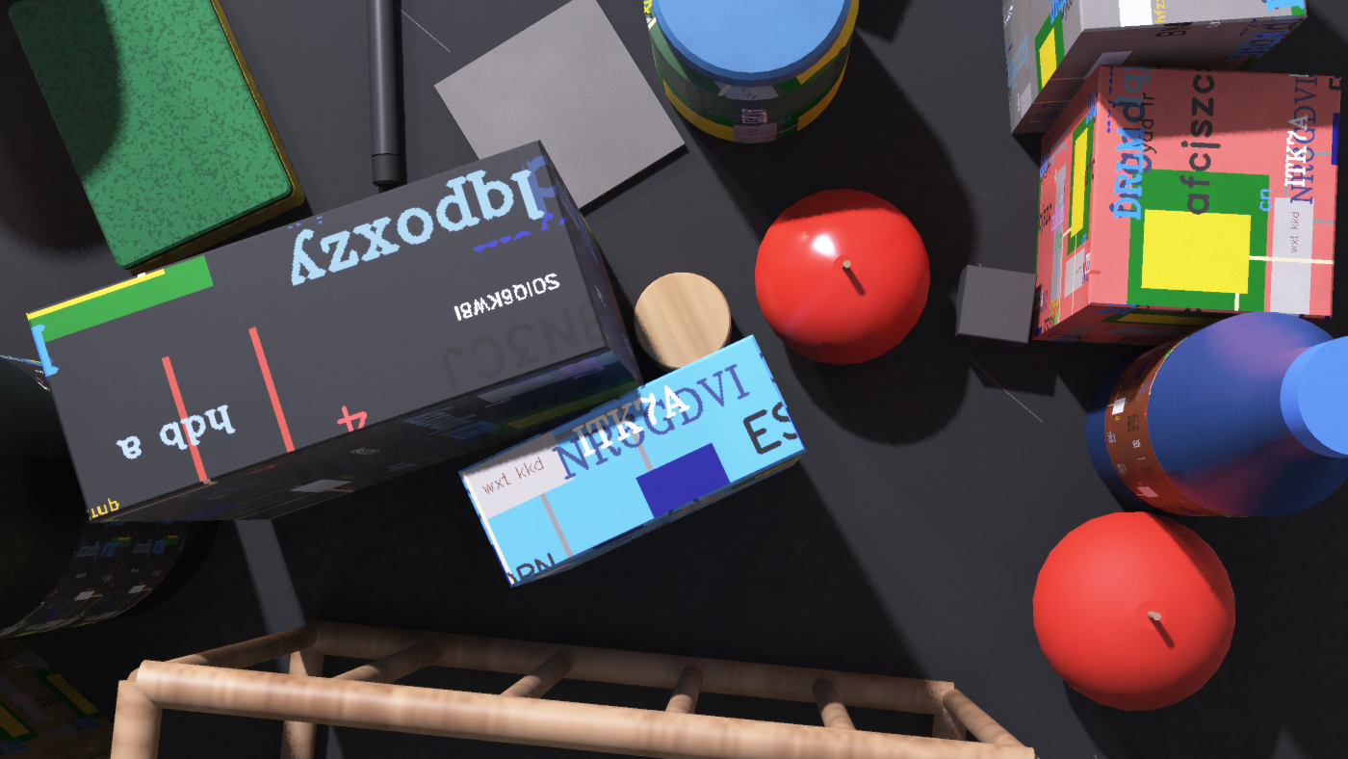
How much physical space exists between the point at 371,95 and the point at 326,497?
14.7 cm

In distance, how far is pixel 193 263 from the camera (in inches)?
21.66

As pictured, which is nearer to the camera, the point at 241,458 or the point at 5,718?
the point at 241,458

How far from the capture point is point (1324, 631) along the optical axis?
0.74 meters

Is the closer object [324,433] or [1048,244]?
[324,433]

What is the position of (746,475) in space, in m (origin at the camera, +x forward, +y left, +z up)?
(0.562, -0.020, -0.026)

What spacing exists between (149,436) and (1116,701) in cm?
33.5

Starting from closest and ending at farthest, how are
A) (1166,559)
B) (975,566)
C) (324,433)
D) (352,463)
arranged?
(324,433) → (352,463) → (1166,559) → (975,566)

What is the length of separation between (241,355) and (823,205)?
9.24 inches

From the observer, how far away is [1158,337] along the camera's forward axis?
711mm

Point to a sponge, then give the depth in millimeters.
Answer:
(158,122), 738 millimeters

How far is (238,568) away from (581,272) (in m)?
0.26

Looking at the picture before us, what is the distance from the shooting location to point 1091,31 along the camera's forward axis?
59.3 cm

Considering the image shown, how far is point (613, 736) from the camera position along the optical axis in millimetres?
526

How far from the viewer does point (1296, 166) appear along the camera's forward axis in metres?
0.62

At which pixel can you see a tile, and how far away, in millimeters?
(564, 102), 755 millimeters

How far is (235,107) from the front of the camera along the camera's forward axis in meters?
0.74

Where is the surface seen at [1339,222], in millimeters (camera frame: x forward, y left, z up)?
(746, -240, 56)

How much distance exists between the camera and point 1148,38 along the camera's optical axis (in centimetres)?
60.6
